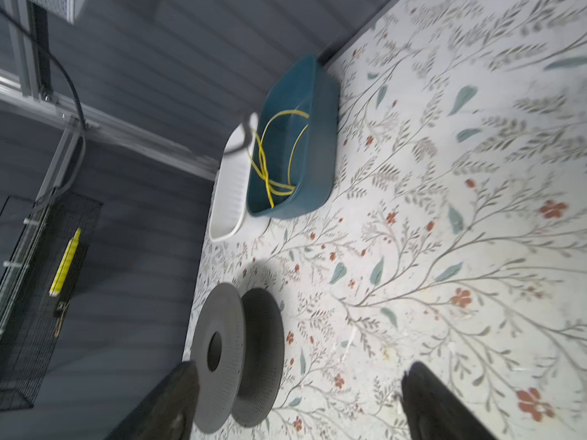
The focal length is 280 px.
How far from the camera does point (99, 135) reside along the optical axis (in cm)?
76.9

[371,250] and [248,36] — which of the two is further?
[248,36]

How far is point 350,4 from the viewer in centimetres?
45.2

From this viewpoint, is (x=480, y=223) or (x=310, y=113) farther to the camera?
(x=310, y=113)

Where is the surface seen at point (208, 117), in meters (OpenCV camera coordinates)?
(-0.220, -0.251, 0.737)

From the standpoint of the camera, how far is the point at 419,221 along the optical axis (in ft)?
0.928

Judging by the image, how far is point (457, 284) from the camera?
0.783 ft

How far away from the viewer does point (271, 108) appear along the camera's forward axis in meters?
0.533

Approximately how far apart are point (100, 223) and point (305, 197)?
0.624m

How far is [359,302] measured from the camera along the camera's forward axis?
0.320 meters

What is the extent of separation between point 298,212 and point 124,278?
56.6 centimetres

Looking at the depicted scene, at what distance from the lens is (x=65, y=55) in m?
0.597

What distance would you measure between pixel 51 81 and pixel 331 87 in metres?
0.679

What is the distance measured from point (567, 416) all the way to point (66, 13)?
0.624 m

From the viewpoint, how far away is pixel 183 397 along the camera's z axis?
8.6 centimetres

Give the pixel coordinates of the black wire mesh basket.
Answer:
(2, 320)

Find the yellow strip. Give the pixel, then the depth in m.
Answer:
(65, 262), 0.551 m

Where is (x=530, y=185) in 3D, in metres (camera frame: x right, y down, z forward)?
(0.185, -0.026, 0.213)

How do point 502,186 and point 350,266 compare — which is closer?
point 502,186
